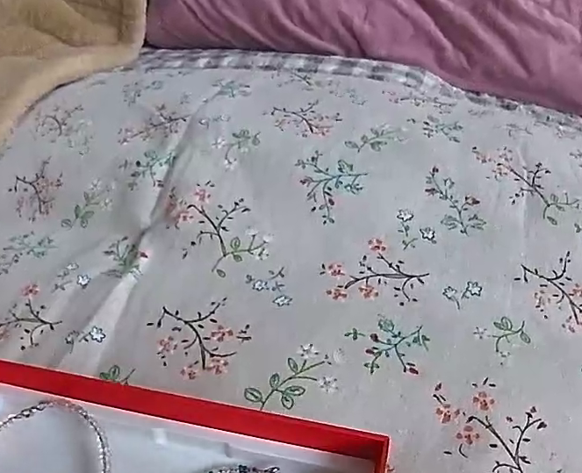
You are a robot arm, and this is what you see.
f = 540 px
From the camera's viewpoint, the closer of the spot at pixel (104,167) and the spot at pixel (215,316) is the spot at pixel (215,316).
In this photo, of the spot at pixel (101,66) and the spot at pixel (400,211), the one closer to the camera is the spot at pixel (400,211).
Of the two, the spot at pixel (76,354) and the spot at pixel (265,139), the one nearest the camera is the spot at pixel (76,354).
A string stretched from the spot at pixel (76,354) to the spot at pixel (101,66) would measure forty centimetres.
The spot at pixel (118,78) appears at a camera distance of fifty-two centimetres.
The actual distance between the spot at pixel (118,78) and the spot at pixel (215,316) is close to thirty-three centimetres.
